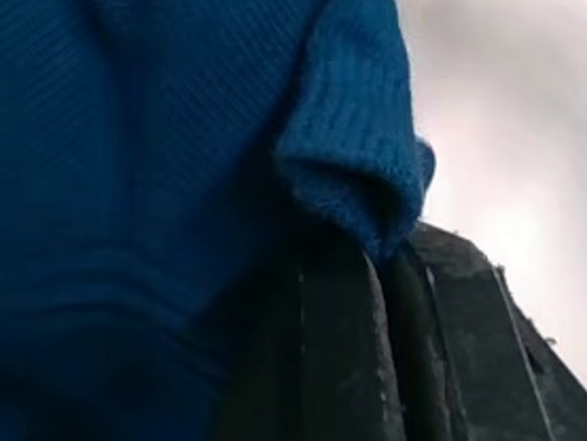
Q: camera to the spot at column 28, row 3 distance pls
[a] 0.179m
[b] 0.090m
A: [b]
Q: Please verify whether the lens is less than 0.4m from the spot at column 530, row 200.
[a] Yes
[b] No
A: [a]
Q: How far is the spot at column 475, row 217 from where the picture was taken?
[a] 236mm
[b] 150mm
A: [a]
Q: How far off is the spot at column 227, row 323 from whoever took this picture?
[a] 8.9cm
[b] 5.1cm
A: [a]
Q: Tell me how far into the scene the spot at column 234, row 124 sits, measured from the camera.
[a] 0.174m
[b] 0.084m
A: [b]
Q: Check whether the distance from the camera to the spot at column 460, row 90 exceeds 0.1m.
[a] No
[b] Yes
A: [b]
